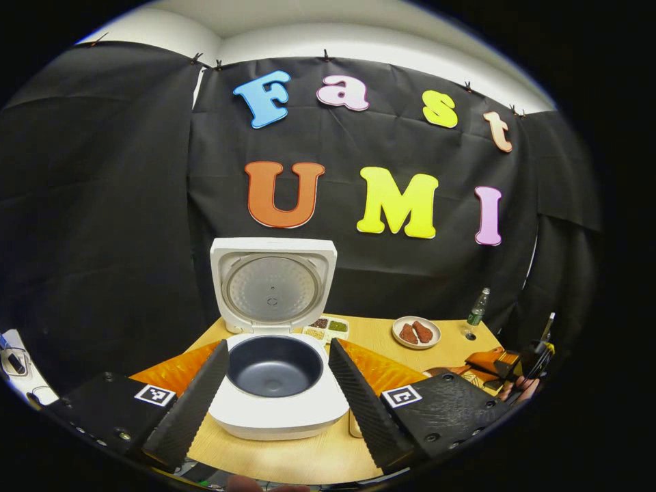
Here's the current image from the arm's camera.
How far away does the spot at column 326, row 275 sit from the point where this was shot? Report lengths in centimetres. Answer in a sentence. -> It's about 40.5 centimetres away.
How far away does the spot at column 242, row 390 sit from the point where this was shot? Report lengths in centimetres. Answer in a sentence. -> It's about 25.0 centimetres away.
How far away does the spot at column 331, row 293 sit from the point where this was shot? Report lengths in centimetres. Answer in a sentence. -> It's about 86.8 centimetres away.
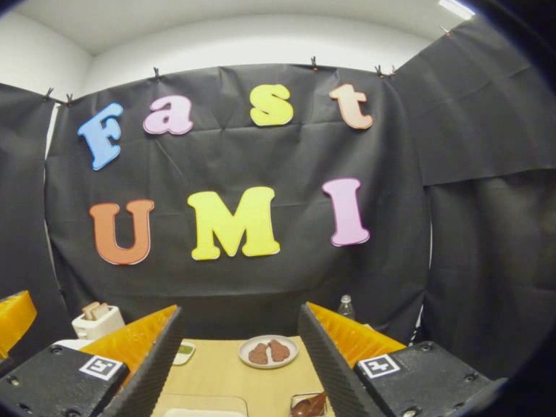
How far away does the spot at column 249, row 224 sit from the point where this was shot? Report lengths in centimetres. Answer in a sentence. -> It's about 91.5 centimetres away.
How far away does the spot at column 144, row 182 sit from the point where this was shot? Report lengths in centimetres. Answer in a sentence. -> It's about 86.3 centimetres away.
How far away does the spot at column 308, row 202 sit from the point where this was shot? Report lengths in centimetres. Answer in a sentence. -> It's about 95.4 centimetres away.
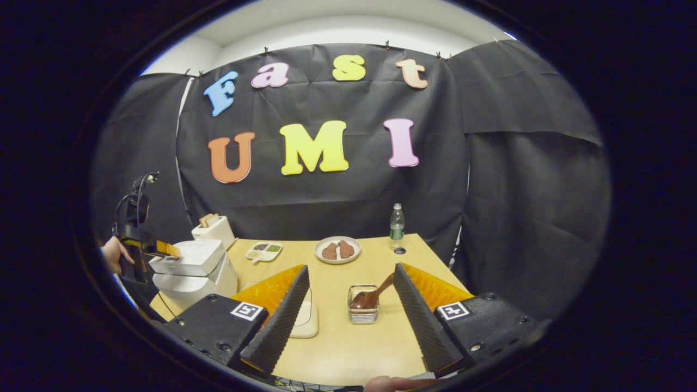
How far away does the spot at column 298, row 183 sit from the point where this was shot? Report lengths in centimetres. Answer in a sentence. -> It's about 87.4 centimetres away.
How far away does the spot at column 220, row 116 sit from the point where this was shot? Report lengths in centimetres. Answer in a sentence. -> It's about 70.5 centimetres away.
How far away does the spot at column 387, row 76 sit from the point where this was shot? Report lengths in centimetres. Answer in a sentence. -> It's about 79.3 centimetres away.
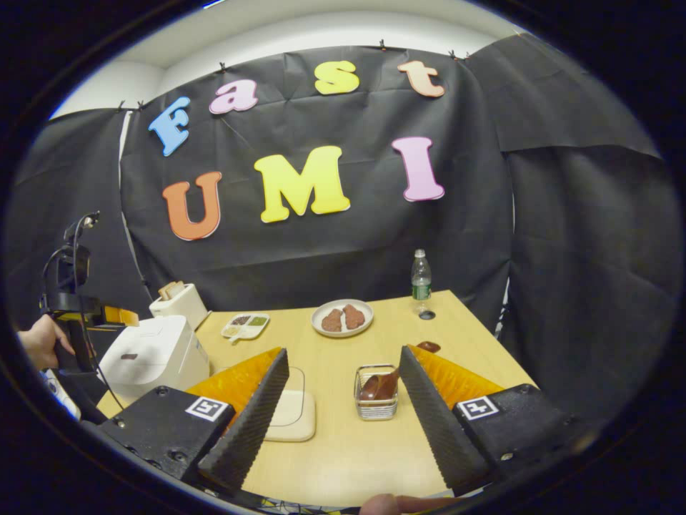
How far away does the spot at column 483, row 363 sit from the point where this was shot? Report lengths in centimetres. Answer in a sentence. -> It's about 40.4 centimetres away.
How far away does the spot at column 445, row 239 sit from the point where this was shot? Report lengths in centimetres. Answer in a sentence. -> It's about 87.6 centimetres away.
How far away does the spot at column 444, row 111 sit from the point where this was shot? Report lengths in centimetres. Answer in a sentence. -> It's about 75.2 centimetres away.
